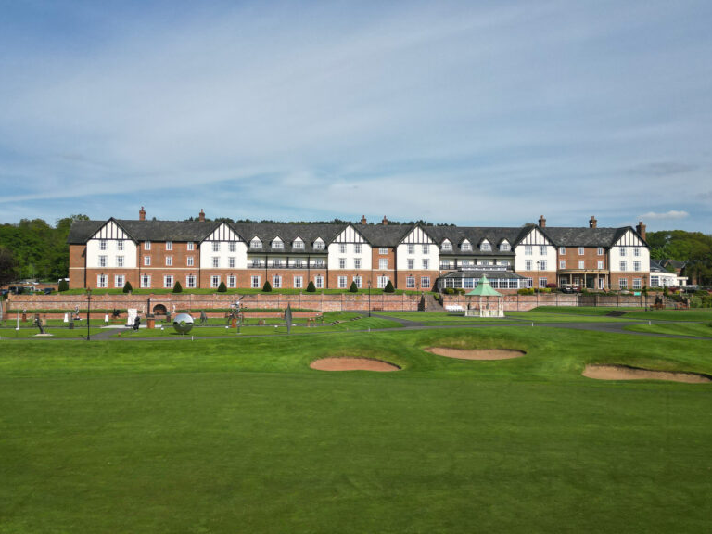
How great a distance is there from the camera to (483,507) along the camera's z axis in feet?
30.5

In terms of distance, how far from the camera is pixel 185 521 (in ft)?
28.1

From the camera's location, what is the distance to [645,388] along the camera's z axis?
72.3 ft

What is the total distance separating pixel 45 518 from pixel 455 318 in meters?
47.4

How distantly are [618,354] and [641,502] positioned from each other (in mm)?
21117

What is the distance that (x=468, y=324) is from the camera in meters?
43.9

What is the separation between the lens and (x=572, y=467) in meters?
11.5

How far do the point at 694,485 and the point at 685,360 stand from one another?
20.0 m

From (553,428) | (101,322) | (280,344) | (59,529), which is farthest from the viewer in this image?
(101,322)

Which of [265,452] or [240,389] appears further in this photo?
[240,389]

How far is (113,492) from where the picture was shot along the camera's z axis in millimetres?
9806

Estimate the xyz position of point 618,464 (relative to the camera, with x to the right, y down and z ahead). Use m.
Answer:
(5.61, 4.22, 11.82)

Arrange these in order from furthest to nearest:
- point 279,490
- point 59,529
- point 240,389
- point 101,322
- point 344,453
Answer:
point 101,322 → point 240,389 → point 344,453 → point 279,490 → point 59,529

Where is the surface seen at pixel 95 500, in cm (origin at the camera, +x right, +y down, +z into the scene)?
(-454, 406, 945)

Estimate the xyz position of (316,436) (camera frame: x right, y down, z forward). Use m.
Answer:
(-1.00, 4.28, 13.82)

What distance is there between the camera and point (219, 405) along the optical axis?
682 inches

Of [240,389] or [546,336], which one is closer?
[240,389]

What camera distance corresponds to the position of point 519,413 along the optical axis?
16.8m

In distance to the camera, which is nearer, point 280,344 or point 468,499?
point 468,499

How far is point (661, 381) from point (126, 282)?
6904 cm

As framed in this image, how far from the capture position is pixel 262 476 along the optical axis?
1071cm

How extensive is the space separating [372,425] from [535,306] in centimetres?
6189

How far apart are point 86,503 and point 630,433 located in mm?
12973
